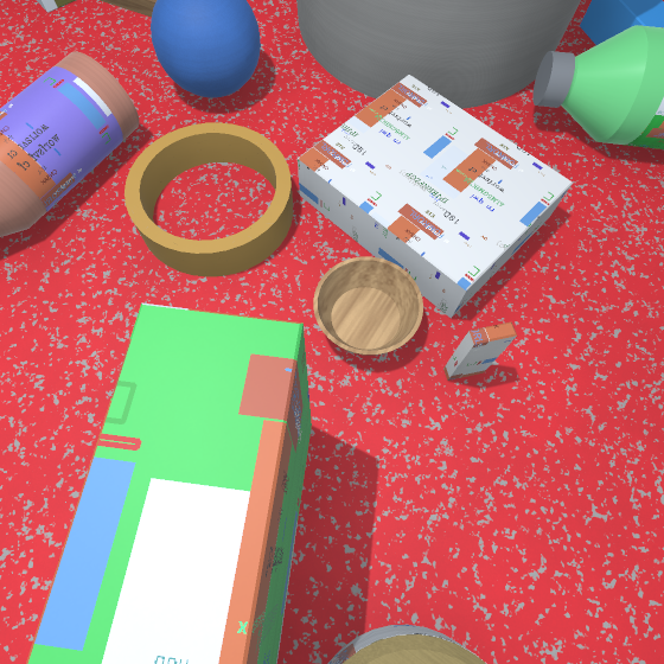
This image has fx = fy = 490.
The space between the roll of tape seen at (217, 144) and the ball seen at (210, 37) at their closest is 2.9 cm.
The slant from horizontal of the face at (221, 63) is 79 degrees.
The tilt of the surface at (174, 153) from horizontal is 90 degrees.
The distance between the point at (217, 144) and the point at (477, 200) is 15.8 cm.
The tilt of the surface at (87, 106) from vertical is 42 degrees.
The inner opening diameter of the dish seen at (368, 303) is 5.2 cm.
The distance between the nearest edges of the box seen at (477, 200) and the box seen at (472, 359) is 2.7 cm.
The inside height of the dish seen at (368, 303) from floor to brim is 1.6 cm.
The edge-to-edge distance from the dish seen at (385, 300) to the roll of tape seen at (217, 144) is 4.0 cm.
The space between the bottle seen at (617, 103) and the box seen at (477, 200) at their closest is 4.4 cm.
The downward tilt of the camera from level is 66 degrees.
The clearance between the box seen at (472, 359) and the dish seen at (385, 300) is 2.1 cm.
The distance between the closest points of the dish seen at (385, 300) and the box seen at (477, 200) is 0.7 cm.
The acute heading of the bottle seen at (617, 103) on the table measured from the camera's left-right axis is 7 degrees.
